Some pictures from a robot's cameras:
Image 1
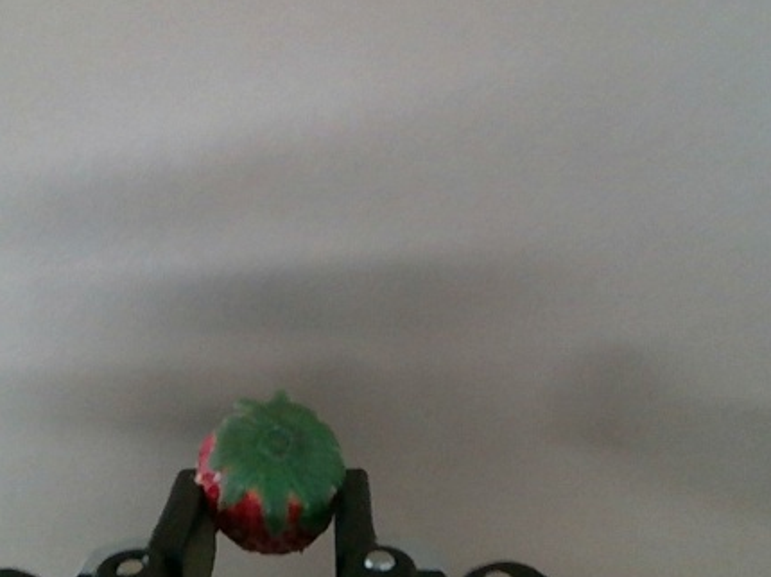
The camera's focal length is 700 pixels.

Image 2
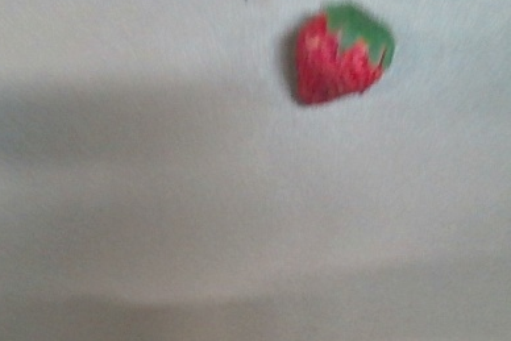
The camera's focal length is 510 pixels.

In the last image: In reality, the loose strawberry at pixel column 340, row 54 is 0.034 metres wide.
